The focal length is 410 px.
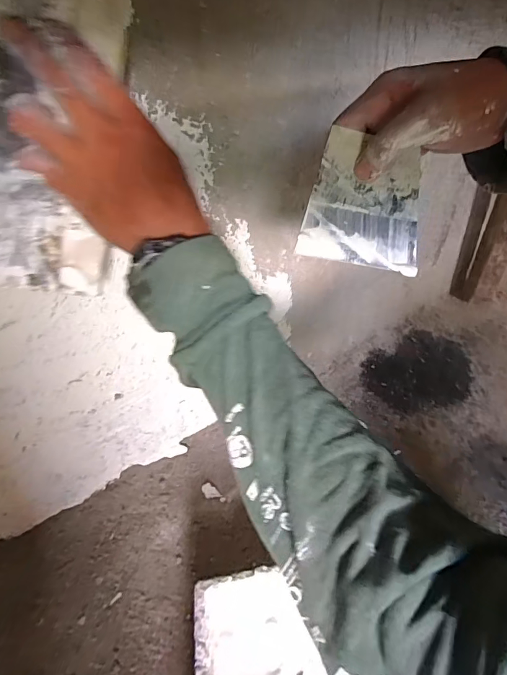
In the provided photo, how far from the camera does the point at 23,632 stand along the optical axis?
1.575ft

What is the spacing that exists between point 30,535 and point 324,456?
45.4 cm

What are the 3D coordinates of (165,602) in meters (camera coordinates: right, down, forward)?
(-0.090, 0.269, 0.498)

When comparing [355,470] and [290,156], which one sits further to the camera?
[290,156]

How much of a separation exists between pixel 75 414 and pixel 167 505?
174 millimetres

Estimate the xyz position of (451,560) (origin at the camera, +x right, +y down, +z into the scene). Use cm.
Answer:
(9.1, 9.7, 20.3)

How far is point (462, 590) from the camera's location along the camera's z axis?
0.642 feet

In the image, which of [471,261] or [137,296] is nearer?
[137,296]

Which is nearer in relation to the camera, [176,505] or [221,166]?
[221,166]

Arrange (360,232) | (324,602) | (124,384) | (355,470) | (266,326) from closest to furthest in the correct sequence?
(324,602) < (355,470) < (266,326) < (360,232) < (124,384)

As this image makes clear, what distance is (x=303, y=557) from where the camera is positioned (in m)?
0.21

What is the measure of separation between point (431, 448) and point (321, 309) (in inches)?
9.97

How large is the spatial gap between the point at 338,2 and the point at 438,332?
60.1 centimetres

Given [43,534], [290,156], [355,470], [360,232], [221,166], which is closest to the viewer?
[355,470]

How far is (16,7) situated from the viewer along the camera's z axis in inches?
9.28

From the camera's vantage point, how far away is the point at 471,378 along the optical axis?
0.70 meters

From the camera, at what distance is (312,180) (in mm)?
469

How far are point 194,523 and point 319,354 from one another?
30.7cm

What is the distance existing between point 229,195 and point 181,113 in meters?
0.10

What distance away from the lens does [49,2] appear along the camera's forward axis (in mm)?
238

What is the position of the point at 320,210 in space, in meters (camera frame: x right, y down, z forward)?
(0.051, -0.097, 0.287)

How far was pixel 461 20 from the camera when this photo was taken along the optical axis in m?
0.45

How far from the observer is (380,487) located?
0.23 metres
